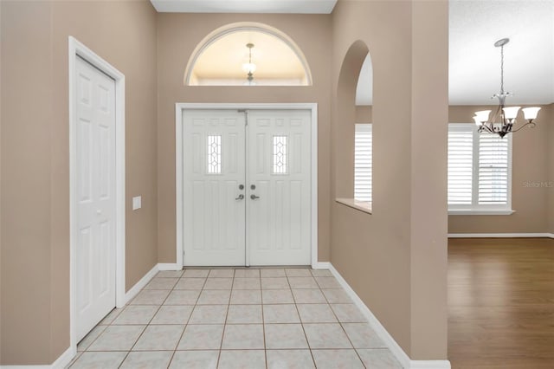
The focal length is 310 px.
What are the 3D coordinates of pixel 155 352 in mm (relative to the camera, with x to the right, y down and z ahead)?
(-840, 1163, 2119)

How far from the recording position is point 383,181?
7.57 feet

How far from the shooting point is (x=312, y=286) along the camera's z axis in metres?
3.39

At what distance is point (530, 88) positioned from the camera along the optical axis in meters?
5.32

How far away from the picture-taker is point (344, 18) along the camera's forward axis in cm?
332

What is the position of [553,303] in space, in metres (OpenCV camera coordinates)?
(2.63, 1.13, 2.91)

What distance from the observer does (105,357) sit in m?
2.07

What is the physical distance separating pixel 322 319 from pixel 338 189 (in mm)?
1535

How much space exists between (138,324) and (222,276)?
128cm

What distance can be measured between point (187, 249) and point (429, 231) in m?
3.04

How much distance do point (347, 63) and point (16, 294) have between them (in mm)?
3406

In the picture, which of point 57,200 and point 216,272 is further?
point 216,272

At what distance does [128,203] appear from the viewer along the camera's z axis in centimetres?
299

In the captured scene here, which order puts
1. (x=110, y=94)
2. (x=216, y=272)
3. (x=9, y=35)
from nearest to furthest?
(x=9, y=35) < (x=110, y=94) < (x=216, y=272)

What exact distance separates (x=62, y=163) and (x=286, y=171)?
2.55m

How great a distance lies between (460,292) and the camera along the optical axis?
323 cm

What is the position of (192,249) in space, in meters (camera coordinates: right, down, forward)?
(-1.10, 0.85, 4.01)

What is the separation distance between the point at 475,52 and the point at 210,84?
3.47 meters

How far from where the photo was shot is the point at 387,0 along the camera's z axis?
2.21 meters

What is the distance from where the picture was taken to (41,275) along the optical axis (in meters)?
1.83

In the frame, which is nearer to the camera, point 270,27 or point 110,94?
point 110,94

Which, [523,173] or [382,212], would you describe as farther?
[523,173]

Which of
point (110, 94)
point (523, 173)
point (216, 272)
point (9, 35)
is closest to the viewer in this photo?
point (9, 35)
